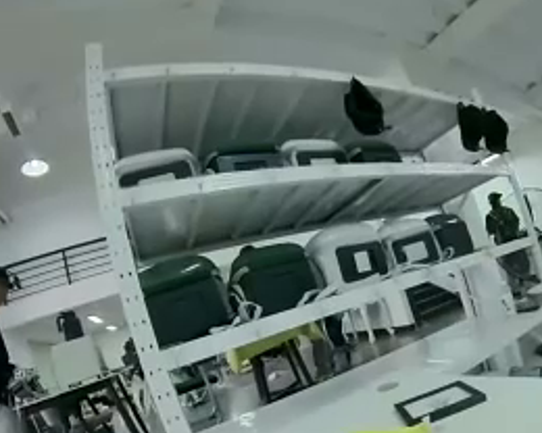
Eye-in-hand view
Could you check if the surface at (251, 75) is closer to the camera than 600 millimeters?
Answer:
No.
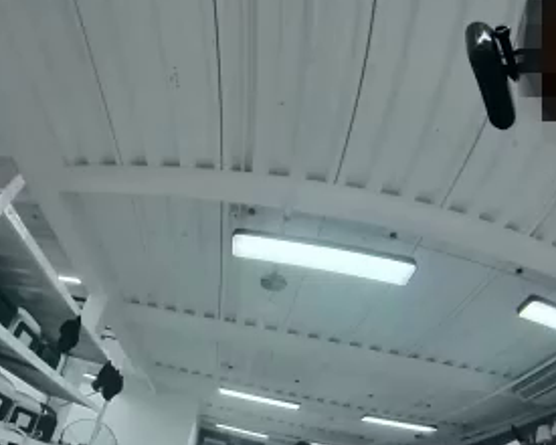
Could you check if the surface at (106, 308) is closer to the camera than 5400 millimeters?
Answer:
Yes.
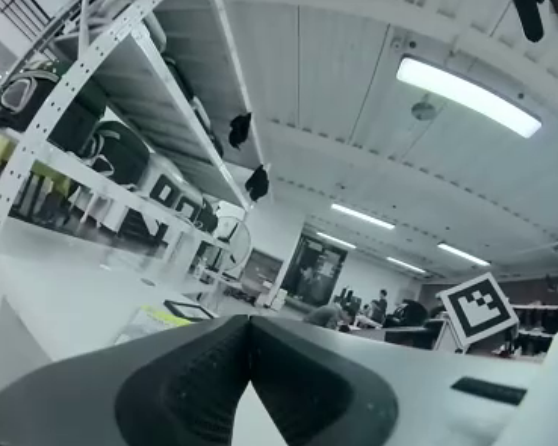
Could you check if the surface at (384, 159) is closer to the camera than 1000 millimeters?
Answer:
No.
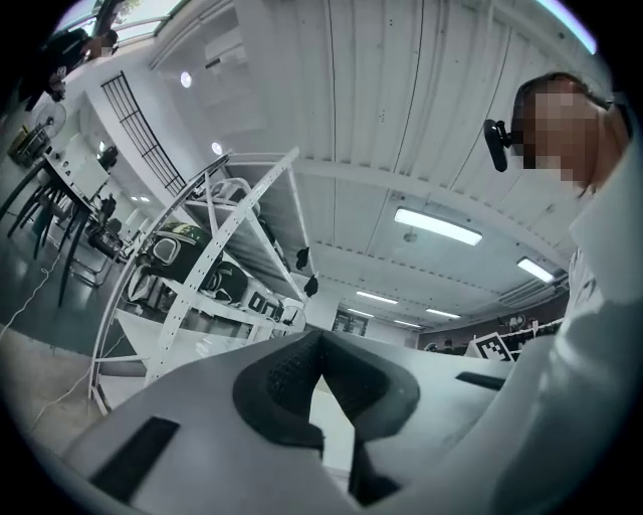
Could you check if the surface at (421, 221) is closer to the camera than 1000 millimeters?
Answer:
No.
